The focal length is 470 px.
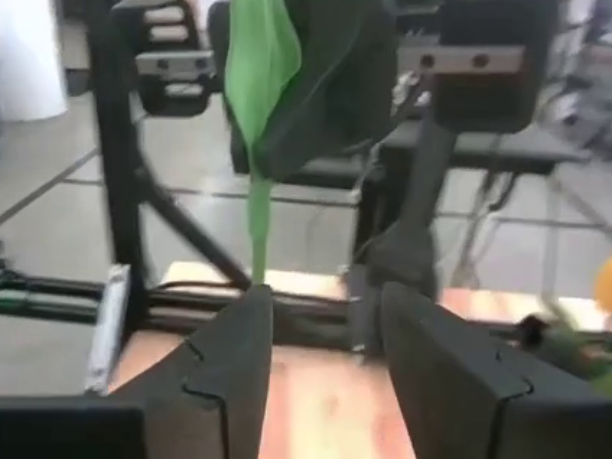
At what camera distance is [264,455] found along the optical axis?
0.494m

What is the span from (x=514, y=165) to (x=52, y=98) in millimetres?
3909

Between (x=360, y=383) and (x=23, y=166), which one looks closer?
(x=360, y=383)

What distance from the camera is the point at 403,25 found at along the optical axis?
0.185 meters

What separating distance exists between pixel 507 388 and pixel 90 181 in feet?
10.841

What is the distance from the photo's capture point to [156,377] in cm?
6.2

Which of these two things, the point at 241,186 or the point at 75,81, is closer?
the point at 241,186

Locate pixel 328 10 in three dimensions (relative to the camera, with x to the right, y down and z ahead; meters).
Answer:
(0.008, -0.078, 0.164)

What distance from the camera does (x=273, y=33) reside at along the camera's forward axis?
5.69 inches

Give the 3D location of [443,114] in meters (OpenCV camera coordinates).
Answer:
(0.059, -0.050, 0.204)

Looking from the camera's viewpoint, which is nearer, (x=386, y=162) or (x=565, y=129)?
(x=386, y=162)

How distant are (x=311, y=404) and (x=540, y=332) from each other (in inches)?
14.67

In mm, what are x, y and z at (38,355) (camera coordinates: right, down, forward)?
(-982, 463, 1664)

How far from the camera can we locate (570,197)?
11.127 ft

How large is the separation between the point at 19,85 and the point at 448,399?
4.345m

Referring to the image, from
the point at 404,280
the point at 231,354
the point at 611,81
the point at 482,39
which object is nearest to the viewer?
the point at 231,354

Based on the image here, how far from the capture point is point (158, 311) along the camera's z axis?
665mm

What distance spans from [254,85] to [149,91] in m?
0.109

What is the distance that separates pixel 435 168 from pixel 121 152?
0.364 metres

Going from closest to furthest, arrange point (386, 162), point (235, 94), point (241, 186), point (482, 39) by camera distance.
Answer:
point (235, 94), point (482, 39), point (386, 162), point (241, 186)

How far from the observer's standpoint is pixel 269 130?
14.6 cm

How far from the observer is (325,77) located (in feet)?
0.524

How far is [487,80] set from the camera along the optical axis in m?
0.194
